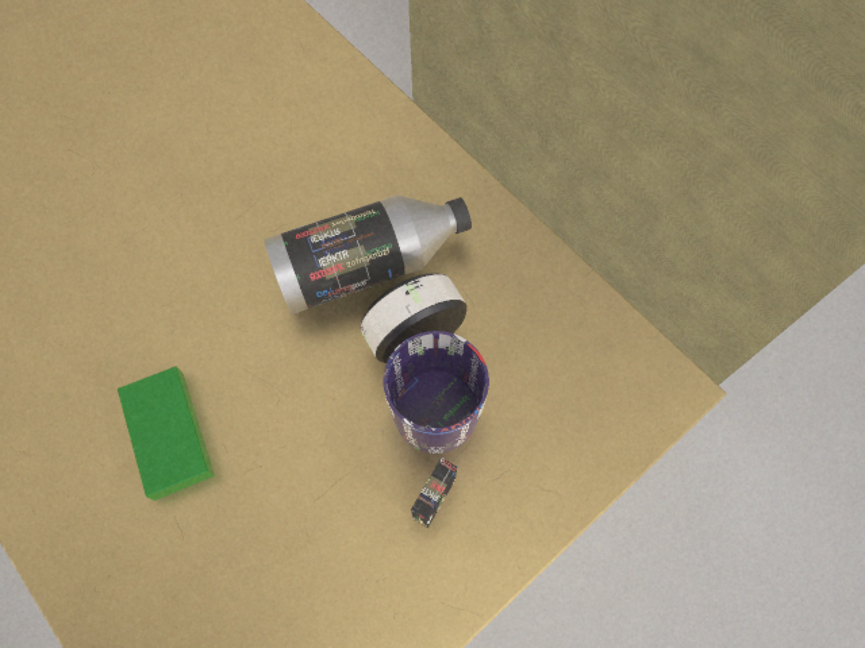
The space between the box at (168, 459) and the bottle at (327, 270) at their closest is 10 centimeters.
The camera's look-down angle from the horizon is 67 degrees.
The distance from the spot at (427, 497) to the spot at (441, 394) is 10 centimeters.
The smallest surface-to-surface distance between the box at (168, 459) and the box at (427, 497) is 16 centimeters.
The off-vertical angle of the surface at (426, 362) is 3 degrees.
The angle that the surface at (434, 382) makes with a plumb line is 90 degrees.
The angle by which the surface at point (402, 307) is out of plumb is 75 degrees.
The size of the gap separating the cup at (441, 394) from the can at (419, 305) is 1 centimeter.
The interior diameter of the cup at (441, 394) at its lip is 7 centimeters.
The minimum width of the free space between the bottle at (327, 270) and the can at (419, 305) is 3 centimeters.
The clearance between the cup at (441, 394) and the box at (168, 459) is 15 centimeters.
